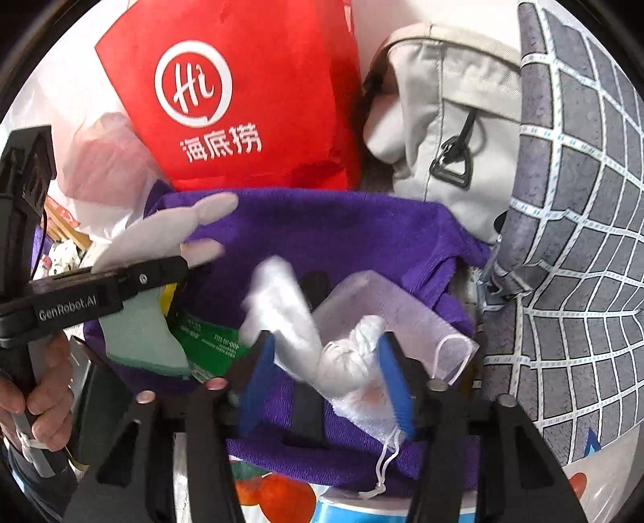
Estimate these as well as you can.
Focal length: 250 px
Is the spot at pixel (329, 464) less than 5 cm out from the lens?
no
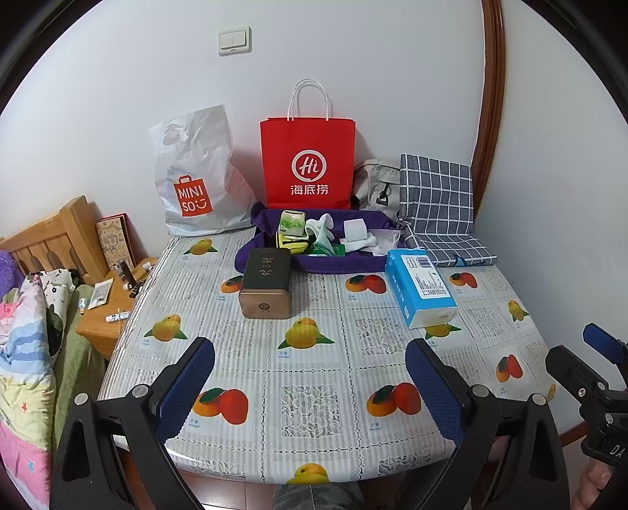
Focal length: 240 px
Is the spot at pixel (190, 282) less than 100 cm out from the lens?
yes
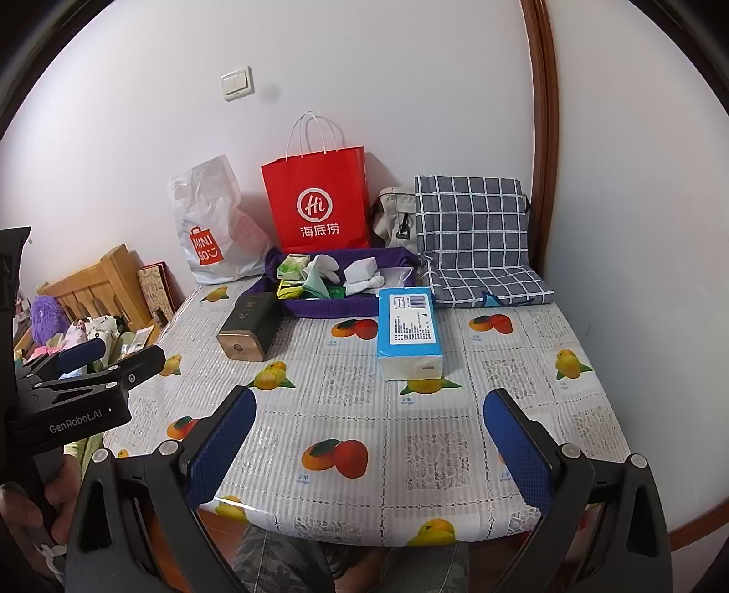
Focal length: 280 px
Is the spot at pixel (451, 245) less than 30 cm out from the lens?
no
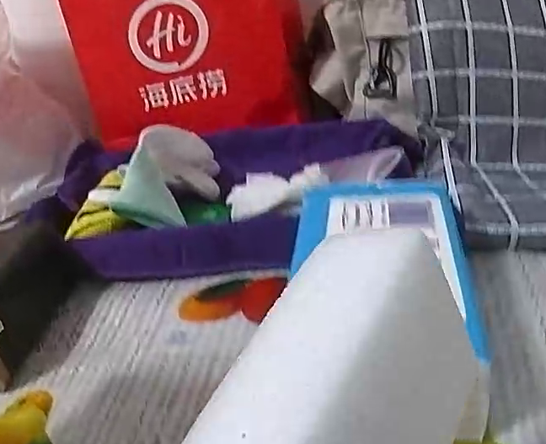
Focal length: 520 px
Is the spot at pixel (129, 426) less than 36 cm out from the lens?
yes
